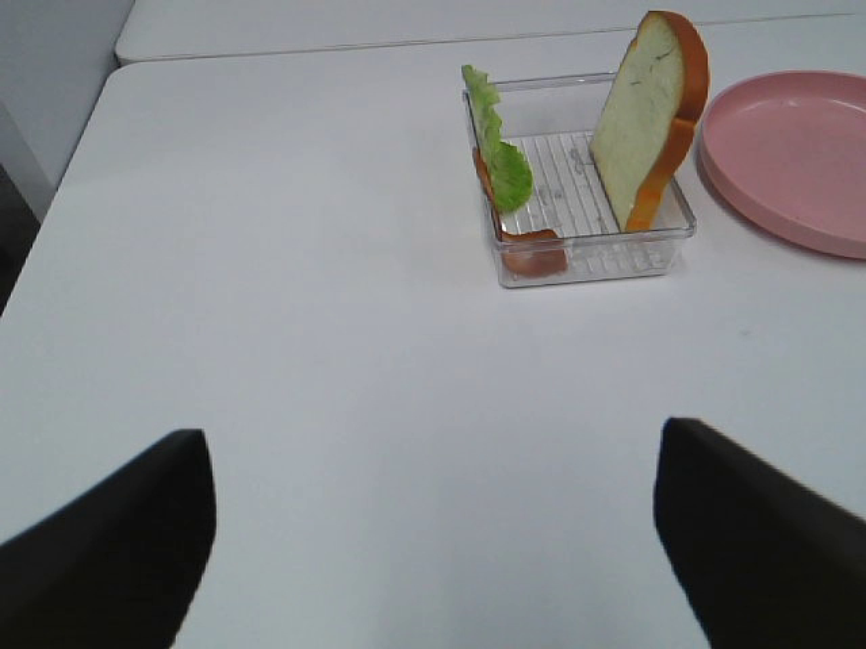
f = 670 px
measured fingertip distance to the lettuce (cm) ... 40.4
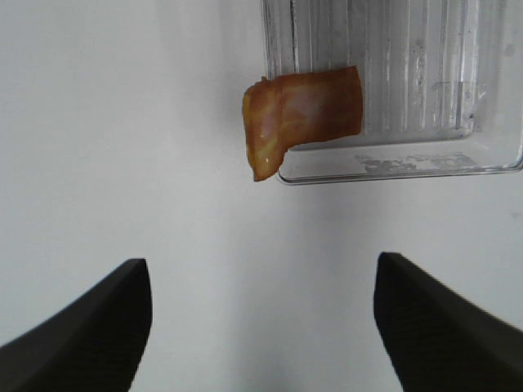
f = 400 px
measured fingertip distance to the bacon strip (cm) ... 14.3
